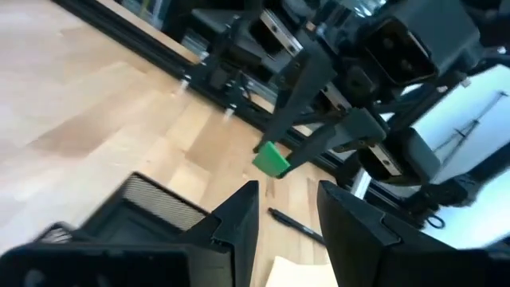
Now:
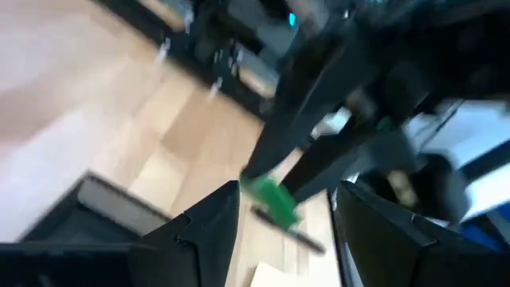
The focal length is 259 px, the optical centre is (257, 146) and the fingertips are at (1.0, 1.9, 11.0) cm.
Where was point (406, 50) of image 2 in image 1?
[356, 58]
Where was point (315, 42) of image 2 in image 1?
[293, 60]
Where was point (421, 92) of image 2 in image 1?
[373, 85]
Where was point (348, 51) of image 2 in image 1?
[315, 62]
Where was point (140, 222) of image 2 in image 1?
[175, 213]
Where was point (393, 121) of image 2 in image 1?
[359, 106]
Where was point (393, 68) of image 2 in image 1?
[349, 70]
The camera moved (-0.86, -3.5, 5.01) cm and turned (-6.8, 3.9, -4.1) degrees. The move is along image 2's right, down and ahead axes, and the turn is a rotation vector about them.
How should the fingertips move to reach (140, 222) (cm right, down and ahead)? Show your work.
Same point in image 1: (175, 213)
Lens distortion: small
Corrected for the turn = (175, 213) rotated by (6.8, -3.9, 4.1) degrees = (154, 176)
Disparity in y = 176 - 222 = -46 px
Pixels from centre = 176 - 146 = 30 px
Depth = (focal length * move down - pixels from centre * move ahead) / disparity = (259 * (-3.5) - 30 * 5.01) / (-46) = (-906.5 - 150.3) / (-46) = -1056.8 / (-46) = 23.0 cm
Right of the camera = (x - centre x) * depth / focal length = (140 - 257) * 23.0 / 259 = -10.4 cm
Down from the camera = (y - centre y) * depth / focal length = (222 - 146) * 23.0 / 259 = 6.7 cm
Offset = (right, down, depth) - fingertips = (-10.4, 6.7, 23.0) - (1.0, 1.9, 11.0) = (-11.4, 4.8, 12.0) cm
Between the fingers? no
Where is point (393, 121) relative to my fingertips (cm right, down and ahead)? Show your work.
Same point in image 1: (359, 106)
Lens distortion: small
Corrected for the turn = (359, 106) rotated by (6.8, -3.9, 4.1) degrees = (345, 82)
Disparity in x = 345 - 393 = -48 px
Pixels from centre = 345 - 257 = 88 px
Depth = (focal length * move right - pixels from centre * move ahead) / disparity = (259 * (-0.86) - 88 * 5.01) / (-48) = (-222.74 - 440.88) / (-48) = -663.62 / (-48) = 13.8 cm
Right of the camera = (x - centre x) * depth / focal length = (393 - 257) * 13.8 / 259 = 7.2 cm
Down from the camera = (y - centre y) * depth / focal length = (121 - 146) * 13.8 / 259 = -1.3 cm
Offset = (right, down, depth) - fingertips = (7.2, -1.3, 13.8) - (1.0, 1.9, 11.0) = (6.2, -3.2, 2.8) cm
Between the fingers? no
